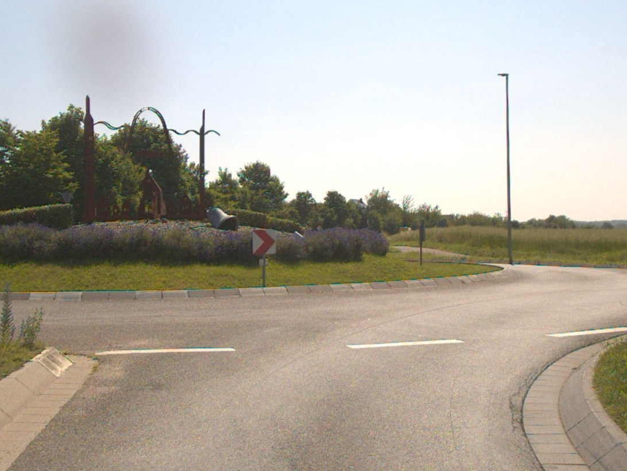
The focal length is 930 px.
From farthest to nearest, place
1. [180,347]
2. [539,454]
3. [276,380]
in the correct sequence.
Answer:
[180,347], [276,380], [539,454]

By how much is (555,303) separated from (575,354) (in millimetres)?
5817

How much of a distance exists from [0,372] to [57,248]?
14.2 meters

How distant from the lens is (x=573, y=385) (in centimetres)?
894

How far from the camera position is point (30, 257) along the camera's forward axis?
72.5ft

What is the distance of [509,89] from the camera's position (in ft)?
141

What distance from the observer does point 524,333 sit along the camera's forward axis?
12.8 metres

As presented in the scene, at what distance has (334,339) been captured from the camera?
11944 mm

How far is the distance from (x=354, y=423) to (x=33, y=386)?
9.84ft

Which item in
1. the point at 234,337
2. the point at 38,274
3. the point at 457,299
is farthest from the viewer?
the point at 38,274

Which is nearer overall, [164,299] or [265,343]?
[265,343]

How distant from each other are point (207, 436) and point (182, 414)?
81 centimetres

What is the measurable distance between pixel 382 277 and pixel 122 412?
15771 millimetres

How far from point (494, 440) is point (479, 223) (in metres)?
53.1

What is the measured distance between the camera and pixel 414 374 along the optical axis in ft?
31.0

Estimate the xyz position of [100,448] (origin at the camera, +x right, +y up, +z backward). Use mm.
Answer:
(-1487, -1414, -6435)

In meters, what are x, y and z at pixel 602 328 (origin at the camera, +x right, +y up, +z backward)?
(4.04, -1.24, -13.20)

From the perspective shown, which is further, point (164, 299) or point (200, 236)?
point (200, 236)

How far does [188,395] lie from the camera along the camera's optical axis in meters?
8.27

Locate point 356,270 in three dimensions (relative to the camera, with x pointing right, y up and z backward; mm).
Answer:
(1064, -843, -23173)

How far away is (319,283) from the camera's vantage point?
21.4m

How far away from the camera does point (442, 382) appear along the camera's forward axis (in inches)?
363

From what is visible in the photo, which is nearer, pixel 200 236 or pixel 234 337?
pixel 234 337
